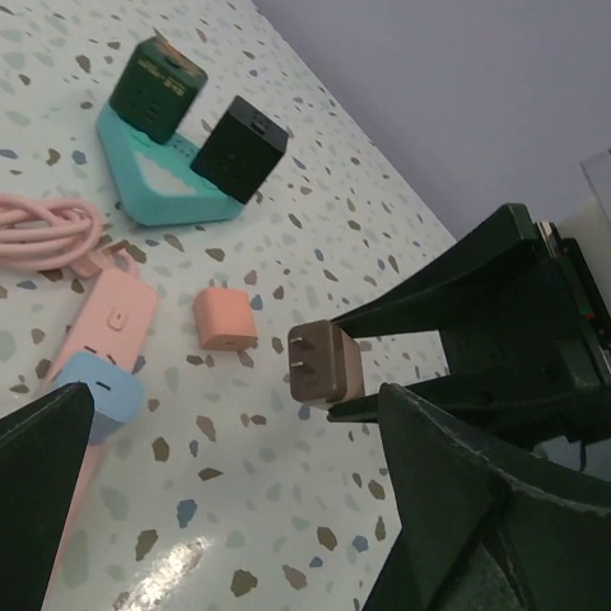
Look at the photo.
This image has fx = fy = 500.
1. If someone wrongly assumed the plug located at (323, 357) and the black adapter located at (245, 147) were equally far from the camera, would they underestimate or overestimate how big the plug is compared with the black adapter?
Overestimate
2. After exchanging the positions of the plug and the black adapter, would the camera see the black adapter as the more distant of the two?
No
